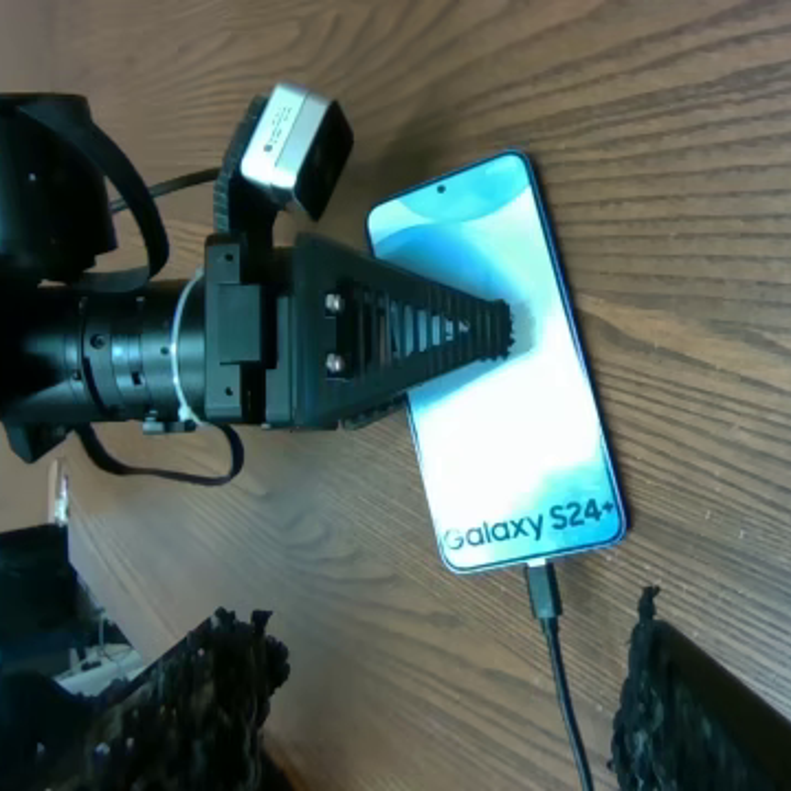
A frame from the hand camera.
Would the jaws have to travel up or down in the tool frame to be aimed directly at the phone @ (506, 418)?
Go down.
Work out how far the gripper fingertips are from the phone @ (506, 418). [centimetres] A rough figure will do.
20 cm from the fingertips.
